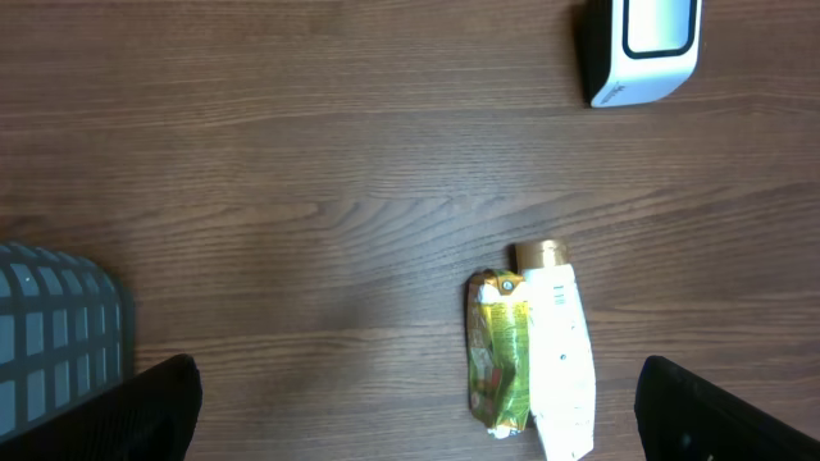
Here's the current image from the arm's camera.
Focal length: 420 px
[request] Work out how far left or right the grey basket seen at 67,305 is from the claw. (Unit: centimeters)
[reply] About 23.6 cm left.
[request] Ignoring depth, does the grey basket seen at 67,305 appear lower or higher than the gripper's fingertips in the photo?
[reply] In the photo, the grey basket seen at 67,305 appears higher than the gripper's fingertips.
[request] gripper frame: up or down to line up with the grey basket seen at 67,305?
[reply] Go down.
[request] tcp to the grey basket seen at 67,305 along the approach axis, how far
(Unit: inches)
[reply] Close to 6.3 in.
